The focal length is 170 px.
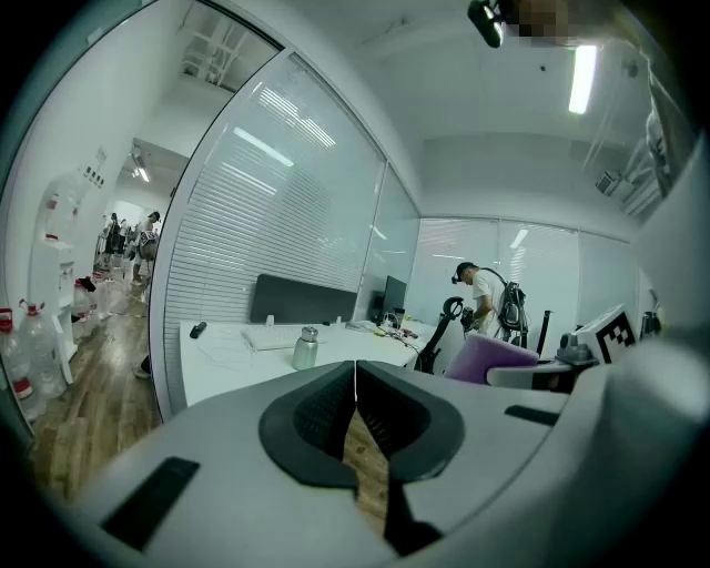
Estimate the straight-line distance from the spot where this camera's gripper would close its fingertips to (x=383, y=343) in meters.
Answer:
0.93

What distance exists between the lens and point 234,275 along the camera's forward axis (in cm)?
65.7

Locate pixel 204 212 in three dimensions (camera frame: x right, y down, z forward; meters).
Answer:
(-0.595, -0.280, 0.507)

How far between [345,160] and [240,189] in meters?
0.81

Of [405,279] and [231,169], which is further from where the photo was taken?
[405,279]

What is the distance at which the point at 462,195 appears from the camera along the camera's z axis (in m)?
2.13

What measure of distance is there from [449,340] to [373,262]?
60.29 inches

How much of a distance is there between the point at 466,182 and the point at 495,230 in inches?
34.95

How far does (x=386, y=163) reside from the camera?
1.49 m

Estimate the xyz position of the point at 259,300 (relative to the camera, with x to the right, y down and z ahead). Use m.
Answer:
(-0.446, 0.083, 0.724)

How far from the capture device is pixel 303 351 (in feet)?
1.58

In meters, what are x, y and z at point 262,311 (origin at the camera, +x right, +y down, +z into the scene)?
(-0.442, 0.139, 0.745)

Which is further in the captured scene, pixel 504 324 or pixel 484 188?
pixel 484 188

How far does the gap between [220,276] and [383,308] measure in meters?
1.24

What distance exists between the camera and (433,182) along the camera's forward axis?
7.796 feet

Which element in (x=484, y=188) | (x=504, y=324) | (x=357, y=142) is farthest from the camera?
(x=484, y=188)

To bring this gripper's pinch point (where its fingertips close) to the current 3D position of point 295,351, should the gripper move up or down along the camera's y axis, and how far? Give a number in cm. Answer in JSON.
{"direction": "down", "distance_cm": 16.3}

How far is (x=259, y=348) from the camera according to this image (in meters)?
0.50

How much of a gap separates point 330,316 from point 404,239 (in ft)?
4.71

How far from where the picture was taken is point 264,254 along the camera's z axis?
758mm

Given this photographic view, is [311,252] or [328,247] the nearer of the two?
[311,252]

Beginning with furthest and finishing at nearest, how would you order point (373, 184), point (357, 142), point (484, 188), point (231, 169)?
point (484, 188) → point (373, 184) → point (357, 142) → point (231, 169)

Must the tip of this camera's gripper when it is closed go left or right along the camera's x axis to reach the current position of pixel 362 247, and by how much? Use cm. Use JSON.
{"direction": "right", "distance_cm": 6.0}

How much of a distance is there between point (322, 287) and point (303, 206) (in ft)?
1.63

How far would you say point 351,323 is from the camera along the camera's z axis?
50.26 inches

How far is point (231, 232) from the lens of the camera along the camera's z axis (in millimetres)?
615

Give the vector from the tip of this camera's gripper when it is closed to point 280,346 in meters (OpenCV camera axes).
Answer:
(-0.280, 0.184, 0.457)
